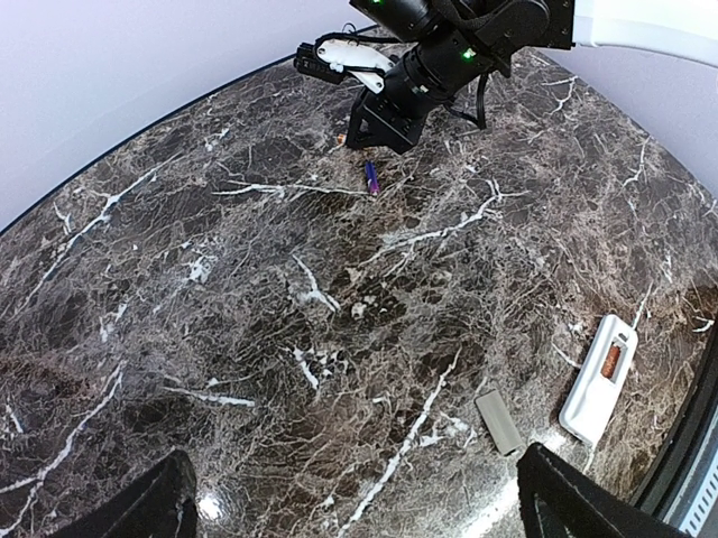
(1) Which one is closer to the lens, pixel (53, 123) or pixel (383, 517), in this image?
Solution: Pixel (383, 517) is closer to the camera.
(2) Estimate depth: pixel (244, 387).
Solution: It's 309 mm away.
(3) Need the farther of pixel (162, 516) and pixel (611, 150) from the camera.
Solution: Pixel (611, 150) sits farther back.
(4) Checking: how far is pixel (626, 71) from my camera right now?
Solution: Somewhere near 525 mm.
(5) What depth would a depth sensor at the camera report for pixel (554, 65)?
Solution: I'd say 575 mm.
(6) Please determine how far apart pixel (626, 71) and pixel (383, 517) are.
Solution: Estimated: 799 mm.
(7) Length of the straight line joining pixel (53, 123) and pixel (162, 516)?
Solution: It comes to 508 mm.
